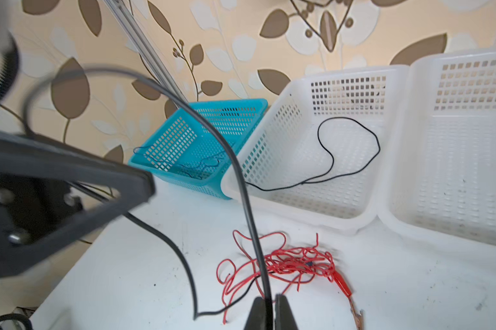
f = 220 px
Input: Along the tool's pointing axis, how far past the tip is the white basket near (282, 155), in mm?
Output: 417 mm.
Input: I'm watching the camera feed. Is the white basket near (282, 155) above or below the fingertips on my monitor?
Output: Above.
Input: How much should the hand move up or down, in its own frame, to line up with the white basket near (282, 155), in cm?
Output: Down 8.4 cm.
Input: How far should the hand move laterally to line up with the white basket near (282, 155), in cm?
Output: Right 3.5 cm.
